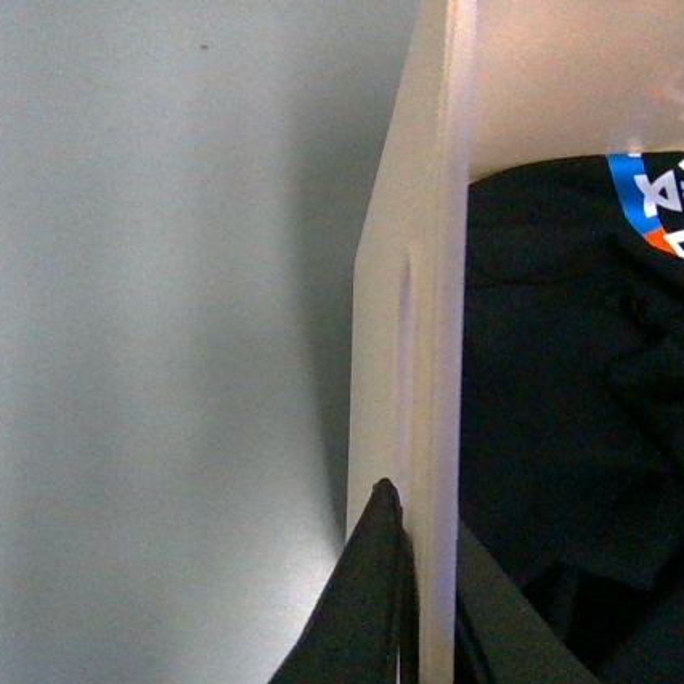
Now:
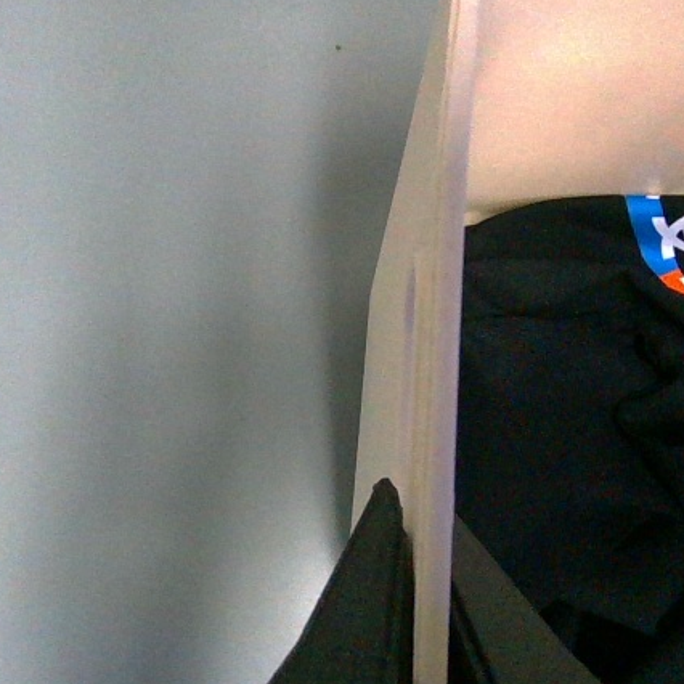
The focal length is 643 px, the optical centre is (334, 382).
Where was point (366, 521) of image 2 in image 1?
on the gripper
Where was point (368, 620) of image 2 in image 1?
on the gripper
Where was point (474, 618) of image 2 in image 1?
on the gripper
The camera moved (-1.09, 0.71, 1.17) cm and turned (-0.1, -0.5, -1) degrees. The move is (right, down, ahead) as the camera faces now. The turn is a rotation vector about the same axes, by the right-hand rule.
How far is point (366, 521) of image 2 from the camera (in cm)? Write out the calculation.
Match in image 1: it moves with the camera, so can't triangulate
Estimated depth ≈ 8.7 cm
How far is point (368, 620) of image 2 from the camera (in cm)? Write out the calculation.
Match in image 1: it moves with the camera, so can't triangulate
Estimated depth ≈ 6.9 cm
